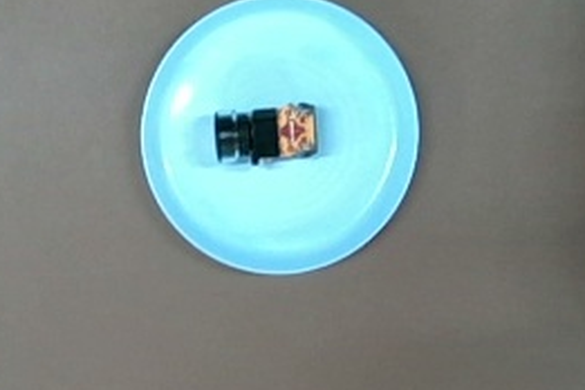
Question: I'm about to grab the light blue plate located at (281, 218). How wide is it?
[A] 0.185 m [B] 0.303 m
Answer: A

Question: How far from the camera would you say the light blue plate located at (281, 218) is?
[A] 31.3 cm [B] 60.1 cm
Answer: B

